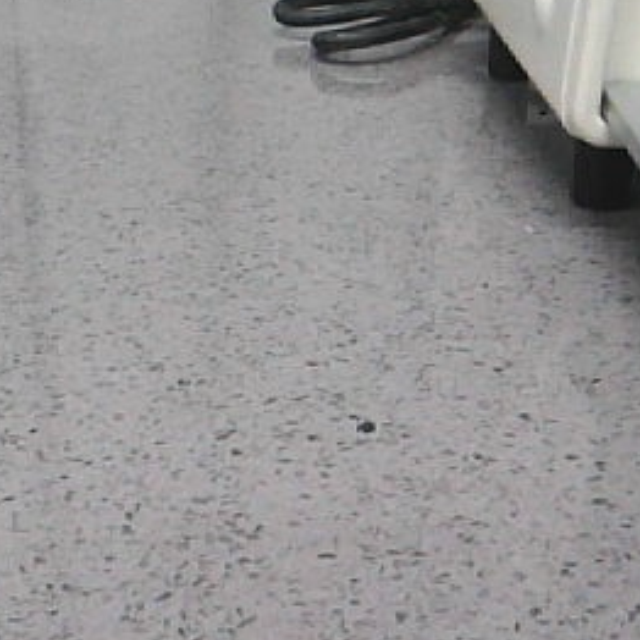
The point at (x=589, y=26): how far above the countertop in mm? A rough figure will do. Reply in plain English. It's 57 mm up.
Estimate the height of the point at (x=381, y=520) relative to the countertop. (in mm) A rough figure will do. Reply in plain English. Its height is 0 mm.
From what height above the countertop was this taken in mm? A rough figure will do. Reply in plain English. It's 137 mm up.
